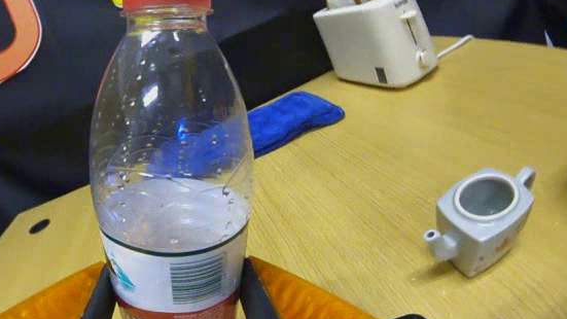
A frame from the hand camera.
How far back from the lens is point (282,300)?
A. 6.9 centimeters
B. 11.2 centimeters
B
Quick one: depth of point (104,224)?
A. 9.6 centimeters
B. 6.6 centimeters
A
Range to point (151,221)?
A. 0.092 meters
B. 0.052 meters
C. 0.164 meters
A
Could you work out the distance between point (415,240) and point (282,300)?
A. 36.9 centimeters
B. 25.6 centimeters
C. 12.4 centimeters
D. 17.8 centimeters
D
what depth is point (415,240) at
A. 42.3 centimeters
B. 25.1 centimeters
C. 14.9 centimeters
B
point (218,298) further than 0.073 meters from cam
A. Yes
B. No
A
